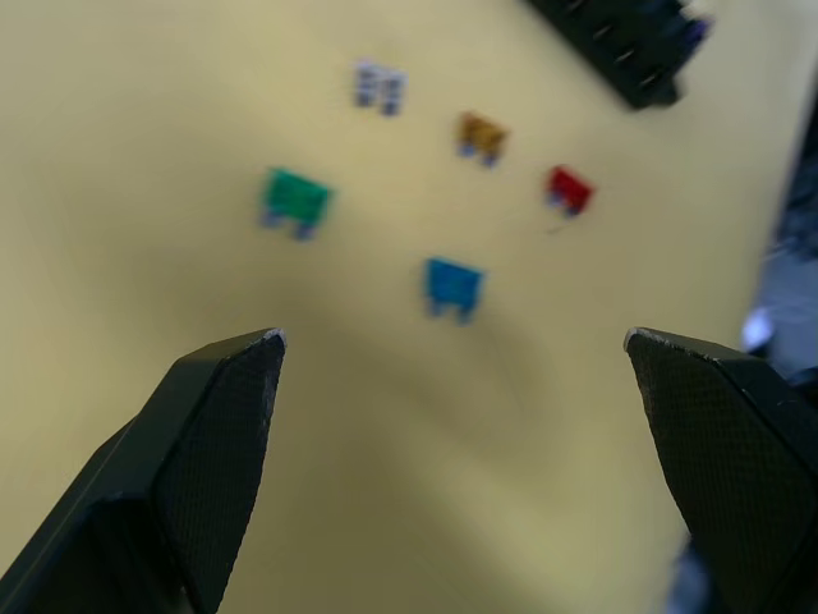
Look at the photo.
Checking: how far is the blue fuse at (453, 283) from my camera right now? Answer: ~16.4 centimeters
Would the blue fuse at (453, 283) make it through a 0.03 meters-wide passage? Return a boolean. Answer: true
